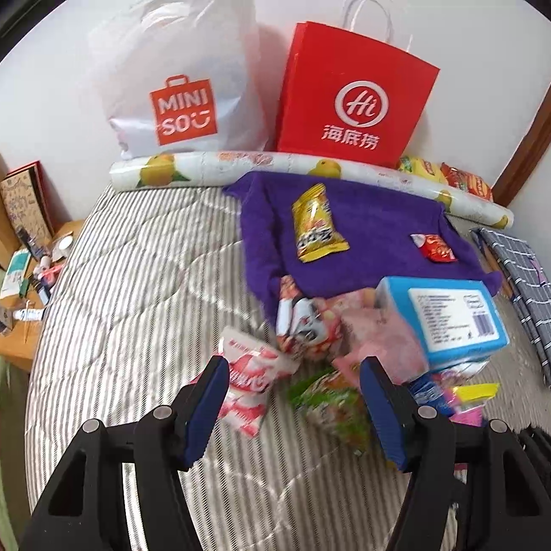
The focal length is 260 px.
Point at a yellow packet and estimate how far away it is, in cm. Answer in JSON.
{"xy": [316, 225], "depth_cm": 28.3}
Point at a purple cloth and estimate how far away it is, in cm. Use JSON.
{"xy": [358, 237], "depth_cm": 34.1}
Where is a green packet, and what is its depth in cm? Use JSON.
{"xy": [333, 403], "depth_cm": 16.2}
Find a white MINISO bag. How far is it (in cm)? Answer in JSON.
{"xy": [180, 85], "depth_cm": 23.2}
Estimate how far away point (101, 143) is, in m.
0.360
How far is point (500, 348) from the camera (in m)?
0.224
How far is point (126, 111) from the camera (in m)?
0.242
